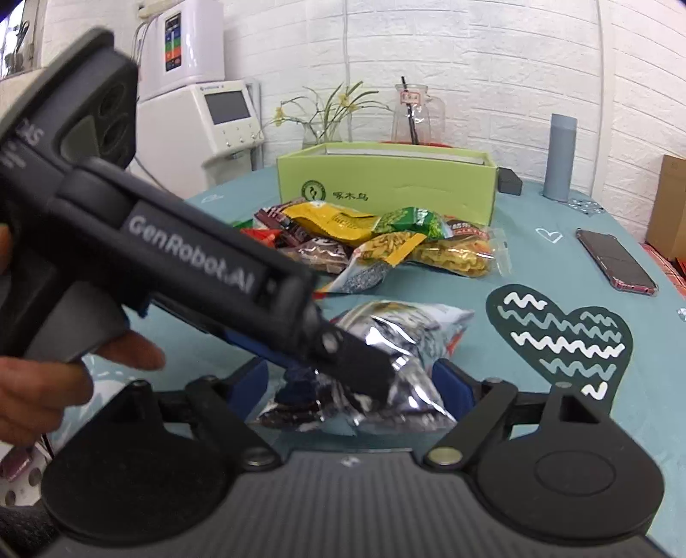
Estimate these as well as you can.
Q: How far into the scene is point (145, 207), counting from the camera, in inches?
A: approx. 2.6 in
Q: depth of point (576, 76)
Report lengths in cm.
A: approx. 50.8 cm
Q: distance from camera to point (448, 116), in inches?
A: approx. 27.6 in
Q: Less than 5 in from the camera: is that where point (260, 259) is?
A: yes
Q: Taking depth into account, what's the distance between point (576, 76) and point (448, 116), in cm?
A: approx. 37.1 cm
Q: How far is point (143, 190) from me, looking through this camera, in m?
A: approx. 0.065 m
